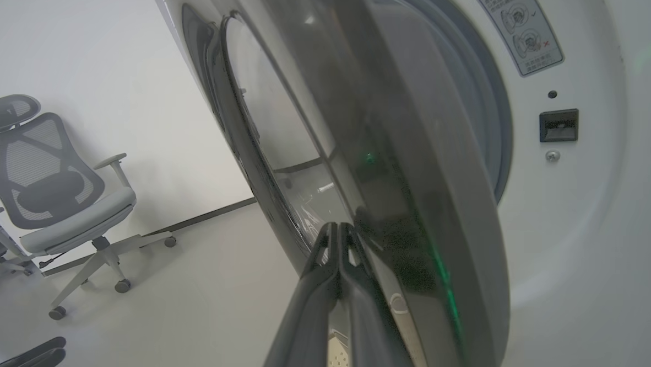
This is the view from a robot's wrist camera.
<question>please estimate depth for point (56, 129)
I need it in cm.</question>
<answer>152</answer>
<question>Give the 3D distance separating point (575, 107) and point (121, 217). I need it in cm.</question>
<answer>176</answer>
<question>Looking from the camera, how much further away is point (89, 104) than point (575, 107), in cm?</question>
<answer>136</answer>
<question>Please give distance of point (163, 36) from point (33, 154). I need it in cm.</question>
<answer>101</answer>
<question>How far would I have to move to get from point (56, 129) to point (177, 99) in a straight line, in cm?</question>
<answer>73</answer>
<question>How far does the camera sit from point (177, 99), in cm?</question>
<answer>151</answer>
